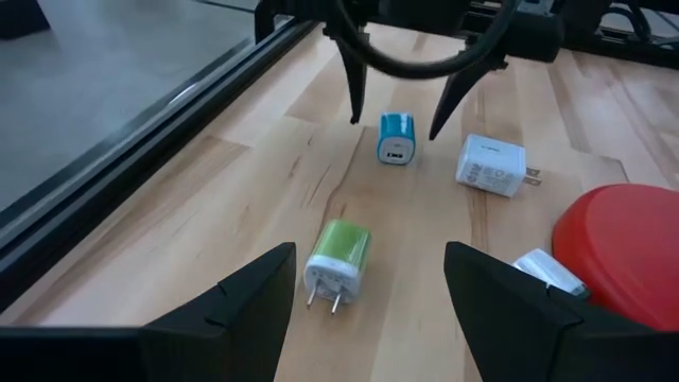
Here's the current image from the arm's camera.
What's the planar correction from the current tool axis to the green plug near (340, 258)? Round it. 1 cm to the left, 3 cm down
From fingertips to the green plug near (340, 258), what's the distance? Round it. 7 cm
